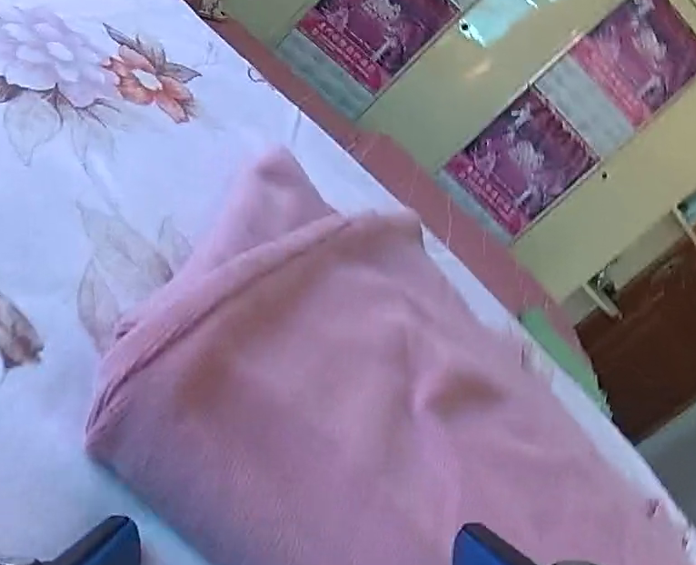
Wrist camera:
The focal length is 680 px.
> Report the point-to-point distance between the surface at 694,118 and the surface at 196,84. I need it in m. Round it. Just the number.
2.4
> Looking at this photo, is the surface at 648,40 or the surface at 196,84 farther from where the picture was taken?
surface at 648,40
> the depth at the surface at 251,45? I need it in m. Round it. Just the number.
1.8
